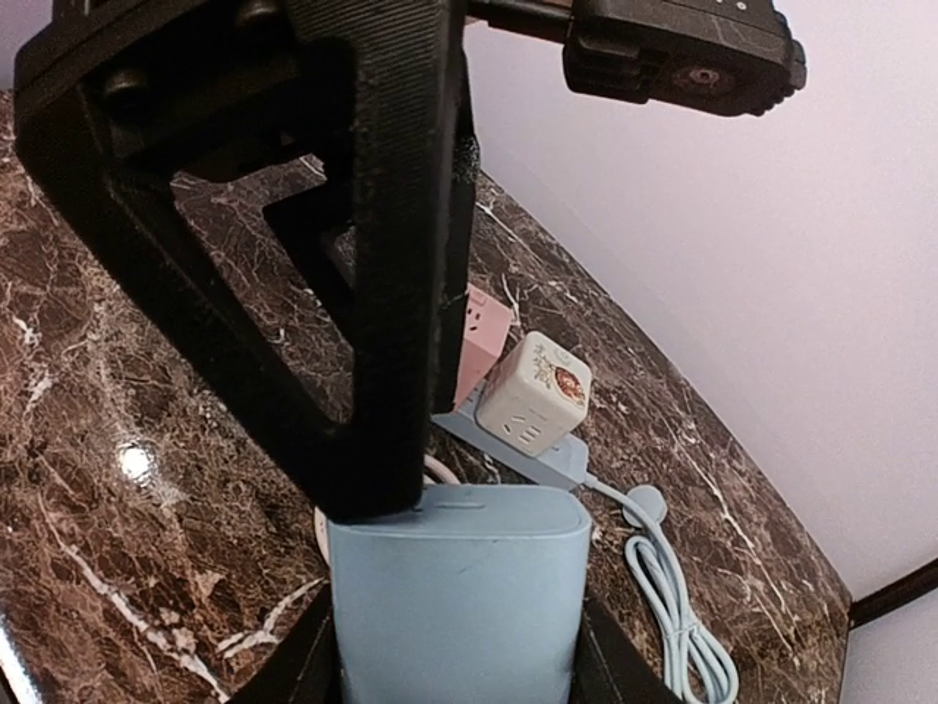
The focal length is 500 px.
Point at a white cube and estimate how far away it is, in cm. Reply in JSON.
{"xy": [535, 396], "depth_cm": 31.0}
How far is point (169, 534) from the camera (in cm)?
22.6
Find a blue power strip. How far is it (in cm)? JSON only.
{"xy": [562, 465], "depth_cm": 36.0}
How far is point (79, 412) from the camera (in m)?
0.237
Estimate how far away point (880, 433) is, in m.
0.477
